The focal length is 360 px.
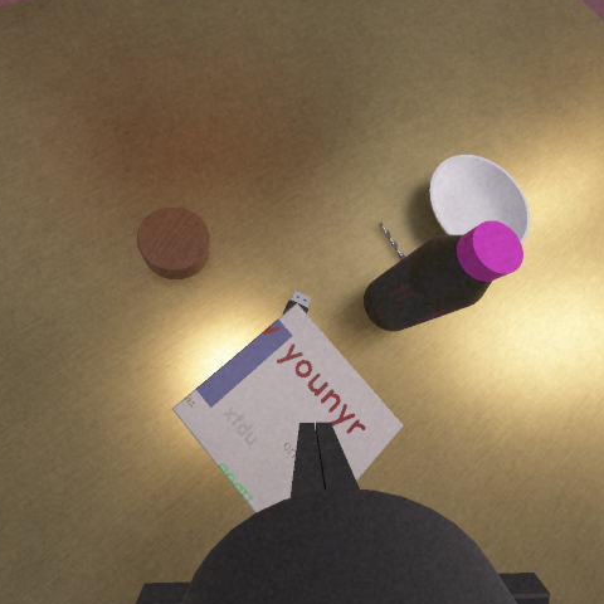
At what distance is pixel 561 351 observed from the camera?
1.081ft

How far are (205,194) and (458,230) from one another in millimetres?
230

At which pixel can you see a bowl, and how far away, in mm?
(477, 196), 348 mm

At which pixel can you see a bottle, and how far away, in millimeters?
[442,276], 205 millimeters

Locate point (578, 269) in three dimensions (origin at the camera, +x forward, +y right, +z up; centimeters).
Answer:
(35.9, 27.4, 3.2)

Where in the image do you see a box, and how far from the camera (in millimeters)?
(273, 404), 195 millimeters

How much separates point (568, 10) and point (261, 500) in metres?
0.687

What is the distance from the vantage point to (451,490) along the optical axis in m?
0.274

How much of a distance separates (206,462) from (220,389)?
0.264 feet

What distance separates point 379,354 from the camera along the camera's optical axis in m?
0.288

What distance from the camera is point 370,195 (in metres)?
0.325

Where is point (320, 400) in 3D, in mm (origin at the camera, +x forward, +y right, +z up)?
(202, 10, -55)

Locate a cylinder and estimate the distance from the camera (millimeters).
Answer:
[174, 243], 250 millimeters

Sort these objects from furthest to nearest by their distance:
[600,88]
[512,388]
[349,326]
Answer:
[600,88], [512,388], [349,326]

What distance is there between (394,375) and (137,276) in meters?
0.211

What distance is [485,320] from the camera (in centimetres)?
31.9

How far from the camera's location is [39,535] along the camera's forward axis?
0.691 feet

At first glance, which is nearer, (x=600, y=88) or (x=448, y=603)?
(x=448, y=603)

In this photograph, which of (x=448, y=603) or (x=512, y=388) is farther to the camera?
(x=512, y=388)

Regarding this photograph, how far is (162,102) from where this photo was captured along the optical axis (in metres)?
0.300

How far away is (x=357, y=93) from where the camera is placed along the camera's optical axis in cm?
35.3
